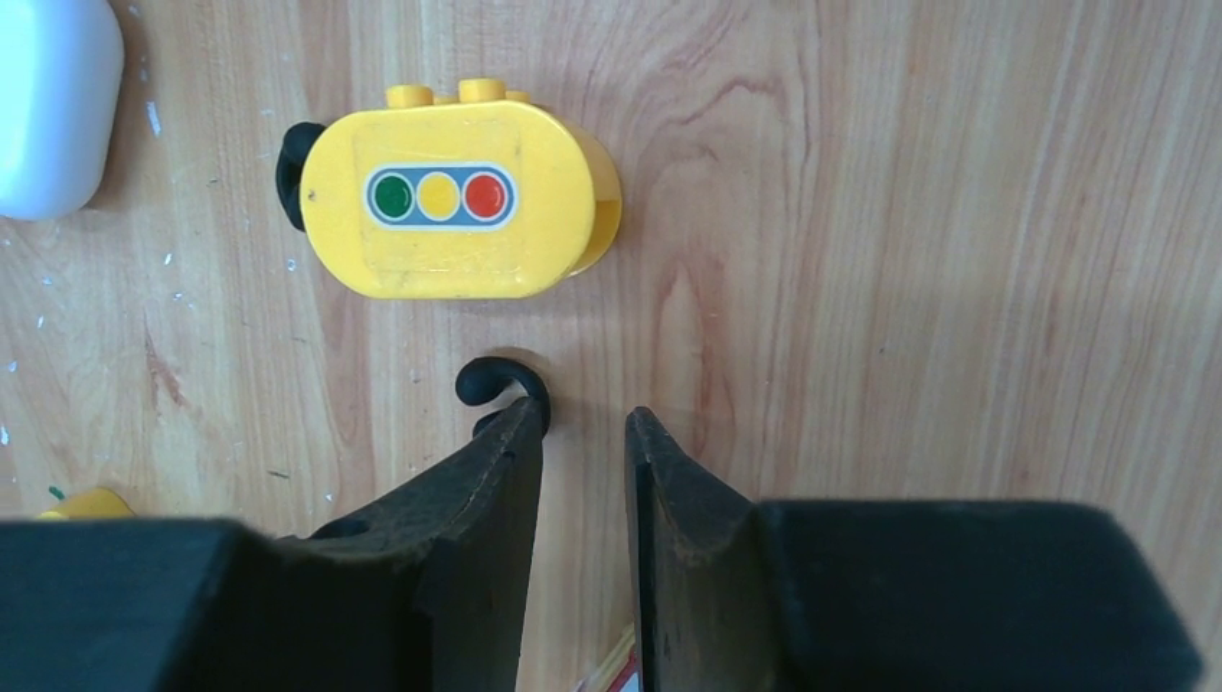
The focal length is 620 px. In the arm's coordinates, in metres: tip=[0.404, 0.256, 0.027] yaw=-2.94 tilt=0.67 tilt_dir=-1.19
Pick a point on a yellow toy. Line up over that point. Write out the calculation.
Yellow toy: pixel (456, 193)
Spot straight below the gripper: (588, 402)
Error right in the image ≈ -0.020 m
Error up in the image ≈ 0.052 m
Image right, in the arm's axes = (cos(yaw), sin(yaw)) = (cos(-2.94), sin(-2.94)) = (-0.980, -0.200)
Image up, in the arm's axes = (-sin(yaw), cos(yaw)) = (0.200, -0.980)
Move = error right × image right + error up × image up = -0.020 × (-0.980, -0.200) + 0.052 × (0.200, -0.980) = (0.030, -0.047) m
Target = tip + move = (0.404, 0.256) + (0.030, -0.047) = (0.434, 0.209) m
Distance to move = √(0.030² + (-0.047)²) = 0.056 m
Lined up before the move (within 0.02 m)? 0.056 ≥ 0.02, so no
